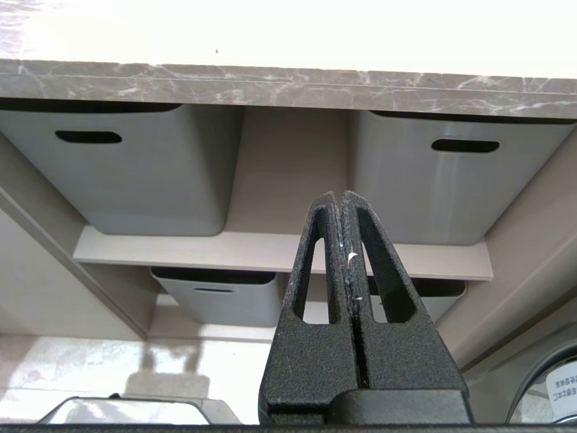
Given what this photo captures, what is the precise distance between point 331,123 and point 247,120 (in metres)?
0.180

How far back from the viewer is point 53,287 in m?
0.737

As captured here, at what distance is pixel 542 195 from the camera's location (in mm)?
481

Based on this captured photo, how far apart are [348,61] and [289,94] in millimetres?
48

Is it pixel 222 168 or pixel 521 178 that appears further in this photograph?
pixel 222 168

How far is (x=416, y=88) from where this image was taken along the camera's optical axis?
27.2cm

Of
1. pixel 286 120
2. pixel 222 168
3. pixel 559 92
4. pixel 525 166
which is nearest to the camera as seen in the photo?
pixel 559 92

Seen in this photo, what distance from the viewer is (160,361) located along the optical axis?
0.983 metres

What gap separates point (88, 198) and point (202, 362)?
0.561 metres

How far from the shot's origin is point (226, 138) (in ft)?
2.093

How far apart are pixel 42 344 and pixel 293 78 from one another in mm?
1066

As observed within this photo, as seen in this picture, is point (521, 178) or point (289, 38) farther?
point (521, 178)

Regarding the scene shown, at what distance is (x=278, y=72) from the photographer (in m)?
0.270

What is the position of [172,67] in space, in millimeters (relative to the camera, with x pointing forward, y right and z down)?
(275, -81, -105)

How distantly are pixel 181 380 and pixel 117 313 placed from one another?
24.8 cm

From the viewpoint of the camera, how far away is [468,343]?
2.451 feet

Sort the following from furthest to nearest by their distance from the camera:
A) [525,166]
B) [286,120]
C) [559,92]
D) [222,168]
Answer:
1. [286,120]
2. [222,168]
3. [525,166]
4. [559,92]

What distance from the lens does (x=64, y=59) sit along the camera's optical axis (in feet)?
0.913

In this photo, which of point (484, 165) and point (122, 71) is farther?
point (484, 165)

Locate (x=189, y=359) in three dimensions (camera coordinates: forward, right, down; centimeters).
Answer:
(98.4, -24.7, 35.6)

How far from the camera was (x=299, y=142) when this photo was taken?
2.621ft

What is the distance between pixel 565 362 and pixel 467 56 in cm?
38.4

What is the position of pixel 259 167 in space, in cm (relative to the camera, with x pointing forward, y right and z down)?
(76.2, -5.6, -9.7)
